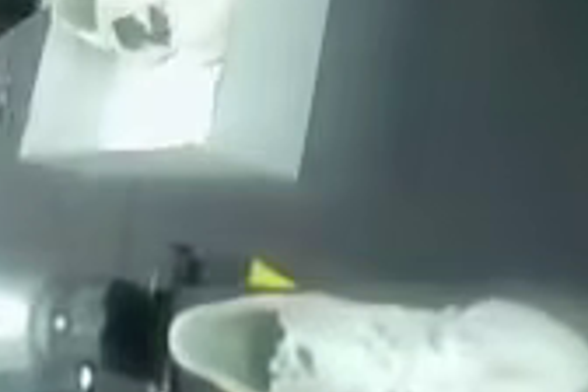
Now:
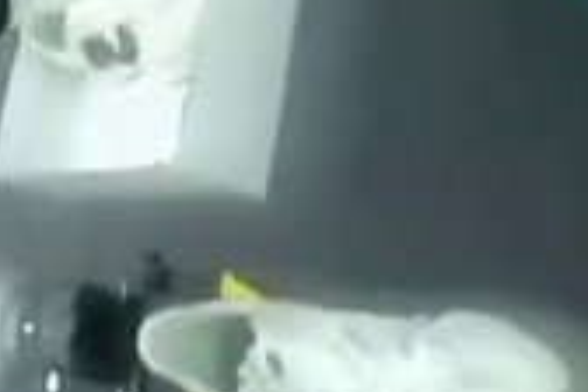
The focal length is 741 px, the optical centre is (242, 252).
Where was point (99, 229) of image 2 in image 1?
[131, 210]
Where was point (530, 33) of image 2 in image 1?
[563, 18]
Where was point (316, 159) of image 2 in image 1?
[349, 142]
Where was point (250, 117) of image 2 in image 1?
[283, 99]
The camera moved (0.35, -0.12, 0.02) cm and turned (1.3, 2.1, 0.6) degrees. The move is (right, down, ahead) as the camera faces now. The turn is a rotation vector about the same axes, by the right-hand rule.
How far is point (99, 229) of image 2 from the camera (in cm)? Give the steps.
Same point in image 1: (131, 210)
Lens distortion: small
Corrected for the turn = (131, 210) rotated by (-1.3, -2.1, -0.6) degrees = (103, 228)
Shift in x = 103 - 99 = 4 px, too small to triangulate
Depth by eye ≈ 81.7 cm
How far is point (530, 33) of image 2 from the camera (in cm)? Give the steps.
Same point in image 1: (563, 18)
Lens distortion: too large to triangulate
Depth by eye ≈ 45.1 cm
